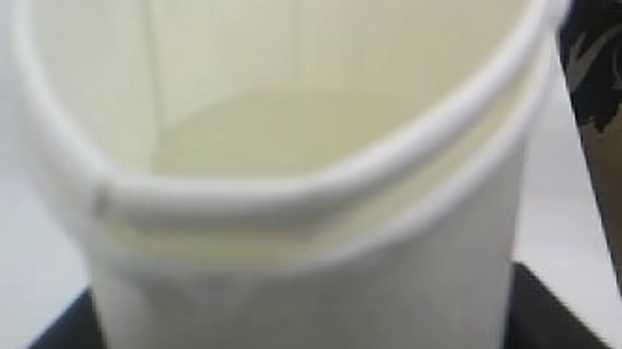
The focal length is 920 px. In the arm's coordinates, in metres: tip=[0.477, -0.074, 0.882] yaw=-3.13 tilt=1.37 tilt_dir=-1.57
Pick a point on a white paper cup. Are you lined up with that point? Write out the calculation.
White paper cup: pixel (309, 209)
Where the gripper would land if lowered vertically: below the image
Gap right in the image ≈ -0.004 m
Gap up in the image ≈ -0.029 m (as if seen from straight overhead; perspective puts the point's pixel above the landing spot)
Image right, in the arm's axes = (cos(yaw), sin(yaw)) = (cos(-3.13), sin(-3.13)) = (-1.000, -0.012)
Image up, in the arm's axes = (-sin(yaw), cos(yaw)) = (0.012, -1.000)
Move = gap right × image right + gap up × image up = -0.004 × (-1.000, -0.012) + (-0.029) × (0.012, -1.000) = (0.004, 0.029) m
Target = tip + move = (0.477, -0.074) + (0.004, 0.029) = (0.481, -0.045) m
Length of the move = √(0.004² + 0.029²) = 0.029 m
Lined up (within 0.02 m)? 0.029 ≥ 0.02, so no
